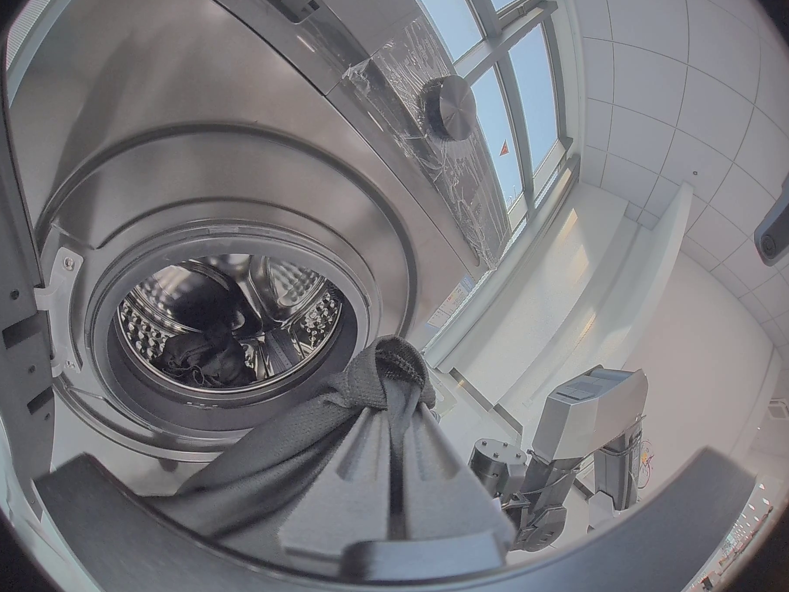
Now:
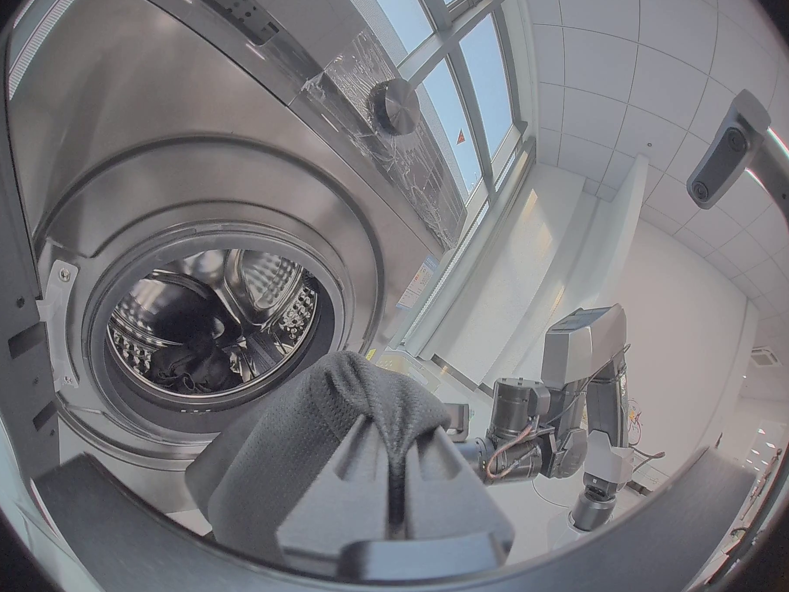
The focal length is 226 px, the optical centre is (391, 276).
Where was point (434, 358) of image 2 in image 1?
[453, 371]
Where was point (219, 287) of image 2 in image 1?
[243, 280]
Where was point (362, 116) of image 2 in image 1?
[412, 115]
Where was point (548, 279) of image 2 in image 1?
[580, 304]
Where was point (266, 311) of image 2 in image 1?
[289, 308]
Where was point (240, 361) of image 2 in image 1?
[256, 356]
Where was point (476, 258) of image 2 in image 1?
[508, 275]
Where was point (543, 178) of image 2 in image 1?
[584, 198]
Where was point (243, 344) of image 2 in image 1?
[261, 339]
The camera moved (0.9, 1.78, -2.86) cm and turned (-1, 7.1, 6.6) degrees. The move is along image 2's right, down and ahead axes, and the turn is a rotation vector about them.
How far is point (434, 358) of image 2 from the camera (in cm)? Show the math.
Match in image 1: (453, 371)
Lens distortion: small
With the camera's turn undone = (453, 371) rotated by (1, -7.1, -6.6) degrees = (433, 358)
Shift in x = 433 − 434 = -1 px, too small to triangulate
Estimated depth ≈ 239.7 cm
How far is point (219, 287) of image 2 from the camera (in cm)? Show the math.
Match in image 1: (243, 280)
Lens distortion: too large to triangulate
Estimated depth ≈ 42.5 cm
